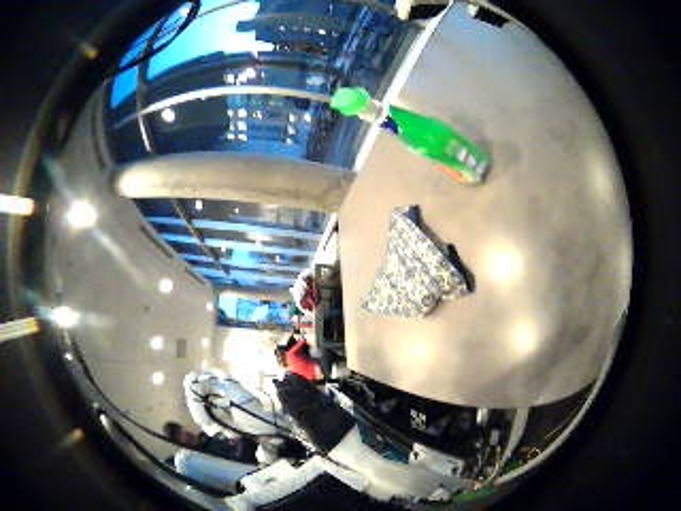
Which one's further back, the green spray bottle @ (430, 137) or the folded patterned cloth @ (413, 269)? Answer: The folded patterned cloth
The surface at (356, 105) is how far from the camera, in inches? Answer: 5.6 in
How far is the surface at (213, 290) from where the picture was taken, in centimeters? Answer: 545.7 cm
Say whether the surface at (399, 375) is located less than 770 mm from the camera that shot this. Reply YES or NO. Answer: YES
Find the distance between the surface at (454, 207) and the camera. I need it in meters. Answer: 0.280 m
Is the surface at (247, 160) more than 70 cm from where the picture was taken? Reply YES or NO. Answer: YES
